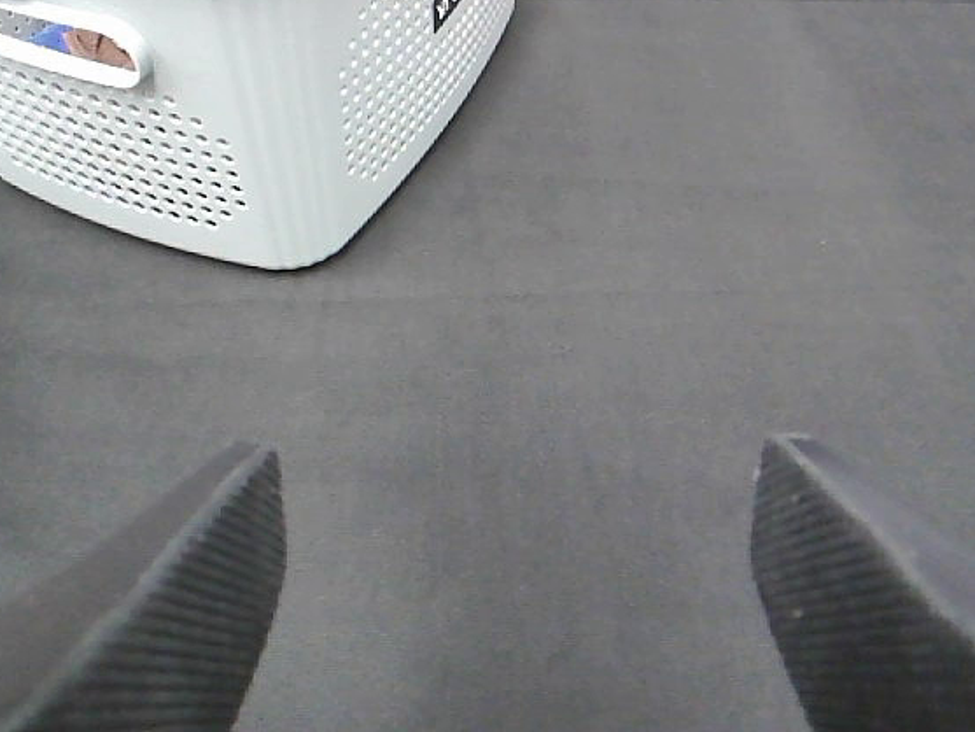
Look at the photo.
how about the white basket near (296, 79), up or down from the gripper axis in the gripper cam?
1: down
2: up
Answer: 2: up
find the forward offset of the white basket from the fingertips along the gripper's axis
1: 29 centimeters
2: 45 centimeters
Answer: 1: 29 centimeters
